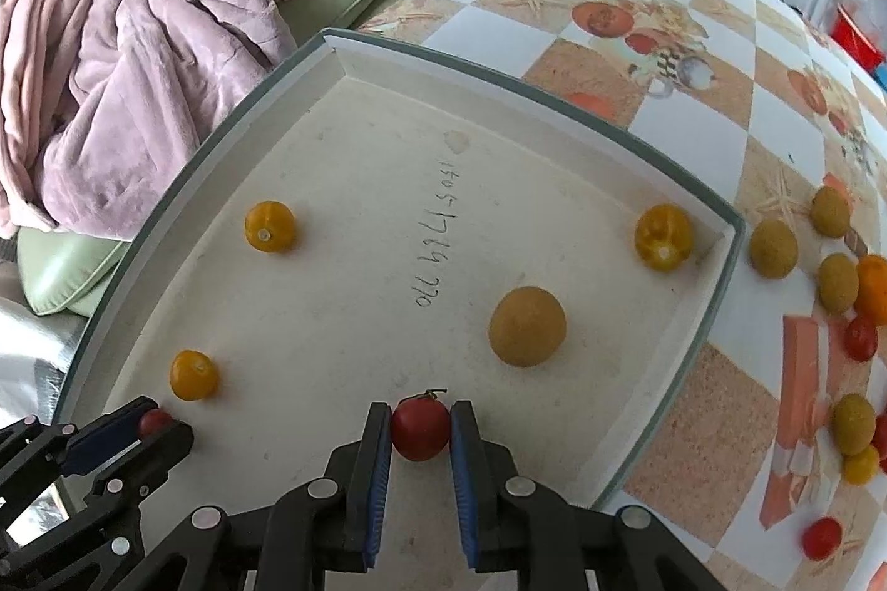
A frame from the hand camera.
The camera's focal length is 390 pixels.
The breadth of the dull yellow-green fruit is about 2.4 cm.
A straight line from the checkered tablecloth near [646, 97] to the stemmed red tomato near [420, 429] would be 19.8 cm long.
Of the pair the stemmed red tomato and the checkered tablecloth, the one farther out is the checkered tablecloth.
